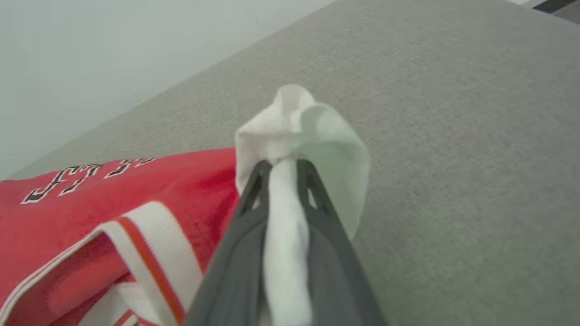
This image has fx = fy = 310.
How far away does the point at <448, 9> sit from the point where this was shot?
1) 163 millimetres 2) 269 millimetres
2

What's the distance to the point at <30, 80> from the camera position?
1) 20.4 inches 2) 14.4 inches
1

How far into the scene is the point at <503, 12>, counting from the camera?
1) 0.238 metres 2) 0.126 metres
1

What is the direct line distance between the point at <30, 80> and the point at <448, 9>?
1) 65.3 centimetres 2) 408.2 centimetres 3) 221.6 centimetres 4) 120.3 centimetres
1

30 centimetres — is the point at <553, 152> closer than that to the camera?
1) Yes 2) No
1

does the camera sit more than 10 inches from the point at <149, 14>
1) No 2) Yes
2

